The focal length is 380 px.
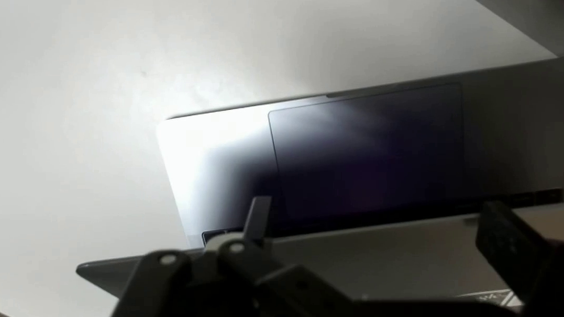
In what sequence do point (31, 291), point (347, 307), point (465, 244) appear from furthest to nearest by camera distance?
point (31, 291) → point (465, 244) → point (347, 307)

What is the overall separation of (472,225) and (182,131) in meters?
0.21

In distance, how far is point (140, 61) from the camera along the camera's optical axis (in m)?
0.29

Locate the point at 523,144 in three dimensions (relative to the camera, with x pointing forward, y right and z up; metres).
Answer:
(0.270, 0.176, 0.011)

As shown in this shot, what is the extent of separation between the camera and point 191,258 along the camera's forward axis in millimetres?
115

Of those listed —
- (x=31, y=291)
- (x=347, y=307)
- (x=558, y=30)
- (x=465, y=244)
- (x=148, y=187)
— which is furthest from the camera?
(x=31, y=291)

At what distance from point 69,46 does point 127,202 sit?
0.12 meters

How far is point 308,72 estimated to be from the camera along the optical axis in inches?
10.92

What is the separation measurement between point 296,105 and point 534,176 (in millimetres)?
185

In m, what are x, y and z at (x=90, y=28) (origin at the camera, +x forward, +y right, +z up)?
(0.285, -0.135, 0.092)

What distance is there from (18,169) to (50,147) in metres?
0.04

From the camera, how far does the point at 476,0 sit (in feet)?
0.83

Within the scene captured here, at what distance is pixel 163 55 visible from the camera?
0.28m

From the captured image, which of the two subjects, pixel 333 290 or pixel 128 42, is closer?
pixel 333 290

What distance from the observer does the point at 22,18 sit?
288 mm

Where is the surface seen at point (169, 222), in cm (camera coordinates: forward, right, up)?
(32.3, -9.2, -5.3)

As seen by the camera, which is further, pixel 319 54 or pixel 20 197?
pixel 20 197

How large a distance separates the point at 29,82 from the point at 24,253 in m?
0.15

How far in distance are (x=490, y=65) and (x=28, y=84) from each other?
0.34m

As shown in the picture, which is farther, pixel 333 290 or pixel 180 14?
pixel 180 14

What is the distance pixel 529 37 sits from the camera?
256mm

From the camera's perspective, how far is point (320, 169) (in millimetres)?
292

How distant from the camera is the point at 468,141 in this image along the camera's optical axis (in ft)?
0.90
